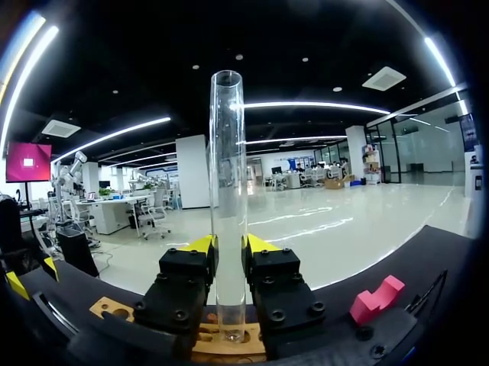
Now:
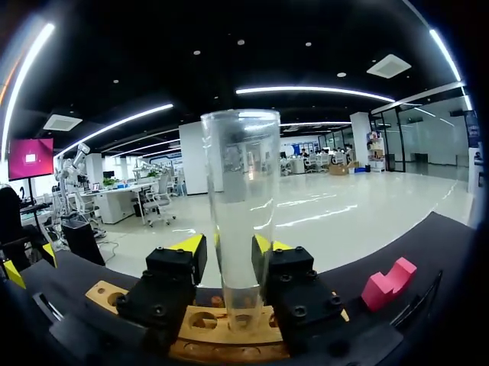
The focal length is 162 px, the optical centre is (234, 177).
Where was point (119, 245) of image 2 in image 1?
[113, 257]
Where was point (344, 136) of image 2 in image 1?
[340, 149]
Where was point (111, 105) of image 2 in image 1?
[110, 115]
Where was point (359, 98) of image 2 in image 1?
[354, 112]
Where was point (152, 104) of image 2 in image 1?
[150, 116]
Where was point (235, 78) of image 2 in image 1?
hidden
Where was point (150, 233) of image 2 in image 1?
[144, 246]
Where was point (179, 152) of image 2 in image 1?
[176, 165]
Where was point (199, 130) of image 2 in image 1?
[196, 142]
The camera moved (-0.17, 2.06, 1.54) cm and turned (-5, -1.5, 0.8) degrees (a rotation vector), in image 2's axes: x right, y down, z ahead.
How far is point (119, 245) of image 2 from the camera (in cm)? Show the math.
Same point in image 1: (113, 257)
Lens distortion: too large to triangulate
Depth by eye ≈ 178.0 cm
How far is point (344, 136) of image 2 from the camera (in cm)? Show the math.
Same point in image 1: (340, 149)
Lens distortion: too large to triangulate
Depth by eye ≈ 515.6 cm
